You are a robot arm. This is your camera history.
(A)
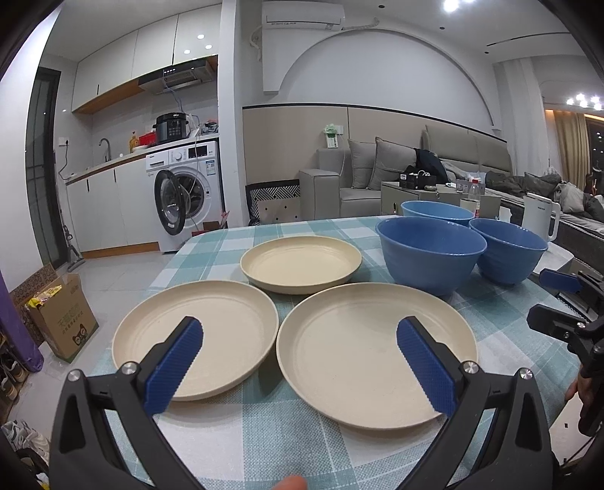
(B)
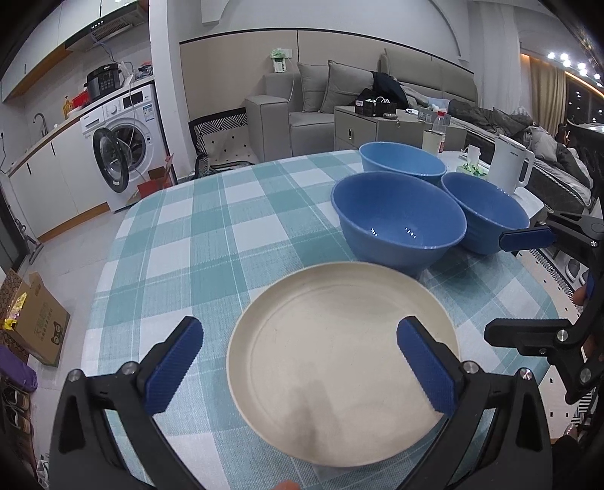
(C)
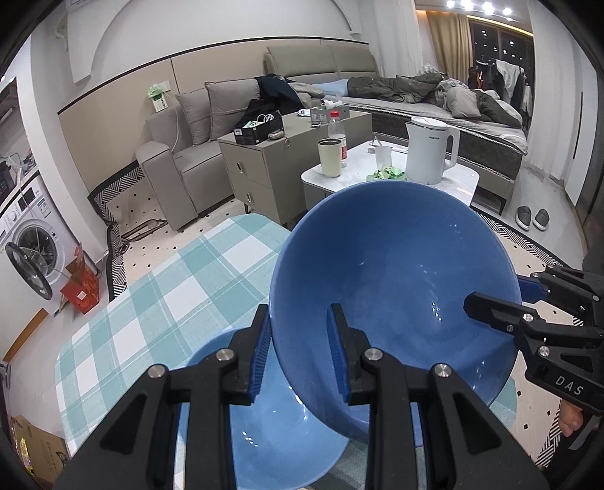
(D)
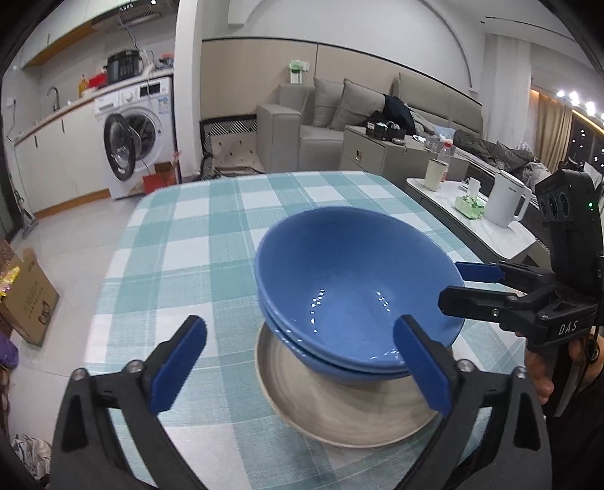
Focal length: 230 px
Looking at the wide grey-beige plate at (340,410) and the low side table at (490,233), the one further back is the low side table.
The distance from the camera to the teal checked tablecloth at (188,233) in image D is 14.9 inches.
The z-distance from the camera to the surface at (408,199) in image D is 22.2 inches.
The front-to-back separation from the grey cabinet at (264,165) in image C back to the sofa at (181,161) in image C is 17.7 inches.
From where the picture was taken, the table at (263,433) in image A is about 5.2 inches away.
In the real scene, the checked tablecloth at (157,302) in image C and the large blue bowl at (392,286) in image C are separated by 16.4 inches, point to point.
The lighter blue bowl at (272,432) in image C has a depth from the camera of 8.2 inches.
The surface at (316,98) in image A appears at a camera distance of 76.0 inches.
